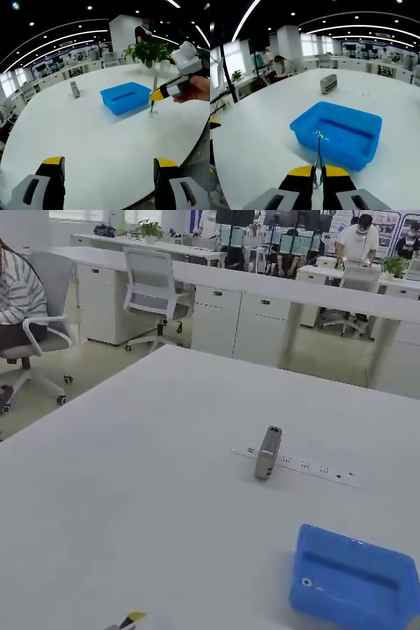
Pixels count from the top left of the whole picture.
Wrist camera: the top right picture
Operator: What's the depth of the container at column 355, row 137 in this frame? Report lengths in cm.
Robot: About 21.6 centimetres.
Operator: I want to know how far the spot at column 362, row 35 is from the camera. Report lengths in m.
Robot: About 4.427 metres.
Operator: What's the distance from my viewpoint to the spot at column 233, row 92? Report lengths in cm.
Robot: About 67.5 centimetres.
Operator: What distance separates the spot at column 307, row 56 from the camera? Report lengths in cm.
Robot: About 528.1 centimetres.
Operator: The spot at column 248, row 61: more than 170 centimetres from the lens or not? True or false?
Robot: True.
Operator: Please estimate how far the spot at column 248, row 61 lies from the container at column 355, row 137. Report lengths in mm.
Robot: About 4815 millimetres.
